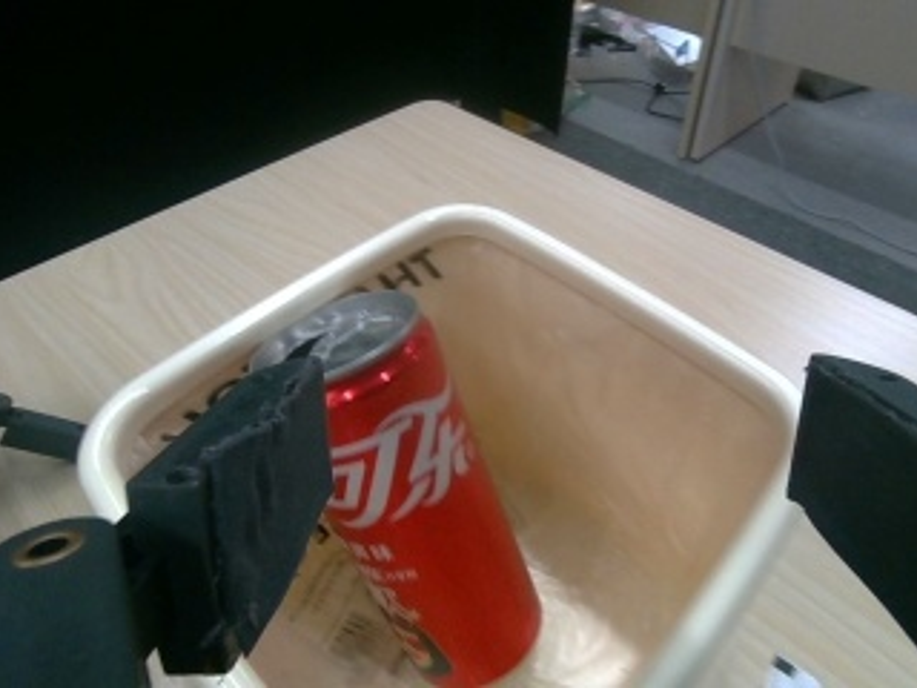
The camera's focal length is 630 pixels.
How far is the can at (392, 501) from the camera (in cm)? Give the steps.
True size: about 5.0 cm
Edges: (336, 529), (480, 459)
Size in pixels = sqrt((480 - 336)^2 + (529 - 459)^2) = 160 px
Distance from the camera = focal length * true size / size in pixels = 630 * 5.0 / 160 = 19.7 cm
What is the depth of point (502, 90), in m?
1.298
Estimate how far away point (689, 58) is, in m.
2.026
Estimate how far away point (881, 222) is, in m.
1.547
